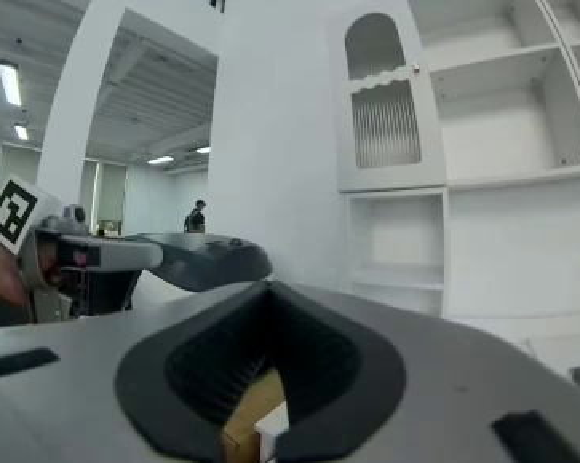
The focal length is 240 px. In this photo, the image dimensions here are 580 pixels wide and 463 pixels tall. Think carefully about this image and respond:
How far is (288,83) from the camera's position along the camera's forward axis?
1071mm

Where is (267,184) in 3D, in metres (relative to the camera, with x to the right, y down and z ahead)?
(-0.113, -0.237, 1.198)

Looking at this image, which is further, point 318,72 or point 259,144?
point 259,144

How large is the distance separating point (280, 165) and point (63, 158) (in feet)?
3.477

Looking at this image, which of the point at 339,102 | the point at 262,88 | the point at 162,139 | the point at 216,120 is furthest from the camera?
the point at 162,139

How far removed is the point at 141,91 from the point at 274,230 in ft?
8.695

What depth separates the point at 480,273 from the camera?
71.5 centimetres

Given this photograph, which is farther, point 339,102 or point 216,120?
point 216,120

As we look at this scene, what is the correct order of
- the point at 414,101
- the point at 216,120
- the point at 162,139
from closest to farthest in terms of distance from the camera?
1. the point at 414,101
2. the point at 216,120
3. the point at 162,139

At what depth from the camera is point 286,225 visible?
114.5 centimetres

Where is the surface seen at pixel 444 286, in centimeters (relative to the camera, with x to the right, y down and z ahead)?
(38.9, 15.7, 57.9)

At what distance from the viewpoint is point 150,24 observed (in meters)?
0.974

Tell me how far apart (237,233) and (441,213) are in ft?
3.310

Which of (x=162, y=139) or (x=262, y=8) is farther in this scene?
(x=162, y=139)

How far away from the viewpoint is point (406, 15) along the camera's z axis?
19.76 inches

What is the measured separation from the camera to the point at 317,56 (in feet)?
3.141

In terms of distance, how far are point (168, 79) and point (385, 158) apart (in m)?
2.585

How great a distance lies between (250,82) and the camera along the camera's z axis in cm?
123.5

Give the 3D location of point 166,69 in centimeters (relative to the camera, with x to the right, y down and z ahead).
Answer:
(-127.5, -159.9, 185.9)

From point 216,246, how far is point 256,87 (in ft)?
3.226

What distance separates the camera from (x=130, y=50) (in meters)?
1.374

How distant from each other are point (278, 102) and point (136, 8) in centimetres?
111.0

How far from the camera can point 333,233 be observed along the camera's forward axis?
1008 millimetres
